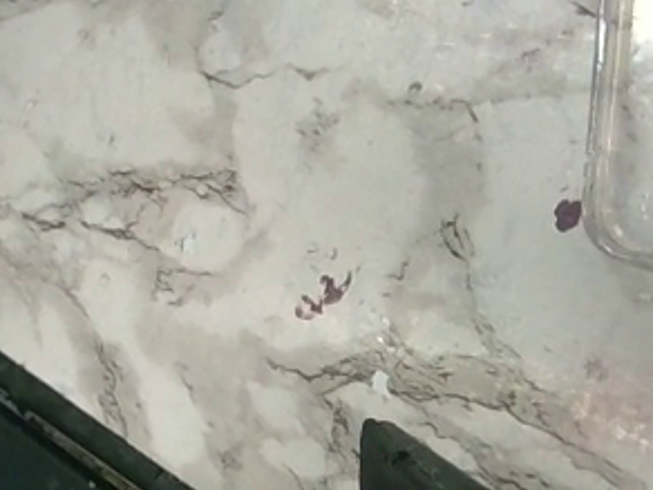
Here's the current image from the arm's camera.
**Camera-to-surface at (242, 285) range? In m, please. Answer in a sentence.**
The camera is separated from the surface at (242, 285) by 0.312 m.

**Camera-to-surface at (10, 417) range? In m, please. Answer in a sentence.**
The camera is separated from the surface at (10, 417) by 0.397 m.

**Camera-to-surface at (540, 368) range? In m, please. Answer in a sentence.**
The camera is separated from the surface at (540, 368) by 0.251 m.

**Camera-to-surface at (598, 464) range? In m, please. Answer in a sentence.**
The camera is separated from the surface at (598, 464) by 0.242 m.

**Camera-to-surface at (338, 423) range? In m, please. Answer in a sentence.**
The camera is separated from the surface at (338, 423) by 0.288 m.

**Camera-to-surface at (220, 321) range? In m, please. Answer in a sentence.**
The camera is separated from the surface at (220, 321) by 0.317 m.

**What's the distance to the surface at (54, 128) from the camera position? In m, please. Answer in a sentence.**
From where the picture was taken, the surface at (54, 128) is about 0.371 m away.

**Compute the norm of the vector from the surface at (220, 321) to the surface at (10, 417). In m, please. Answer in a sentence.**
The surface at (220, 321) and the surface at (10, 417) sit about 0.147 m from each other.

